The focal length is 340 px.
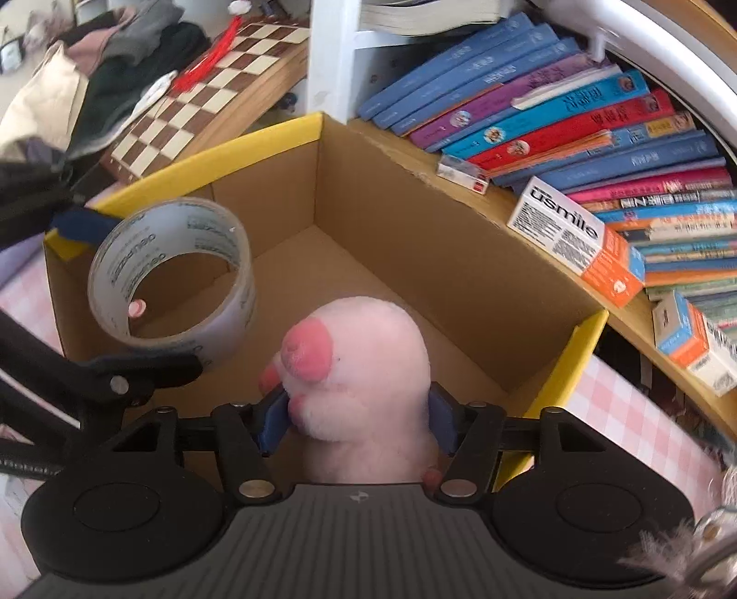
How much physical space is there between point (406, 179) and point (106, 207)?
18.2cm

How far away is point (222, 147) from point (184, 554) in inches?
8.67

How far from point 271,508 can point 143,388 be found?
8.3 centimetres

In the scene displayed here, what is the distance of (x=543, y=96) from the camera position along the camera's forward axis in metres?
0.238

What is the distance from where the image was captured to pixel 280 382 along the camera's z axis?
0.421ft

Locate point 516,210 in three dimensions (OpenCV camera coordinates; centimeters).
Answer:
(14.6, -8.7, 28.1)

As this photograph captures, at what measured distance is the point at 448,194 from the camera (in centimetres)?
18.8

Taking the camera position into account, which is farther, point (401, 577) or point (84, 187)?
point (84, 187)

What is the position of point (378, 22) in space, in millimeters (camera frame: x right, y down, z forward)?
(21, -262, 237)

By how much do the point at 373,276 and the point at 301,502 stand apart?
0.245 m

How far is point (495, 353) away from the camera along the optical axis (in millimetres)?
224

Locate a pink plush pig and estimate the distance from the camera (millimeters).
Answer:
[363,368], 113 millimeters

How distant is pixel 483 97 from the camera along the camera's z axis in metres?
0.279

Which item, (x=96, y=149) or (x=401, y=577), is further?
(x=96, y=149)

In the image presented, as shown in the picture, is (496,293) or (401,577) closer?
(401,577)

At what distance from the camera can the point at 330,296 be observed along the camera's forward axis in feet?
0.896

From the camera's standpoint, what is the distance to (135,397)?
99mm

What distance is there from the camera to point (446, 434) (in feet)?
0.327

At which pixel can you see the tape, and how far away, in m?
(174,276), 0.224 m
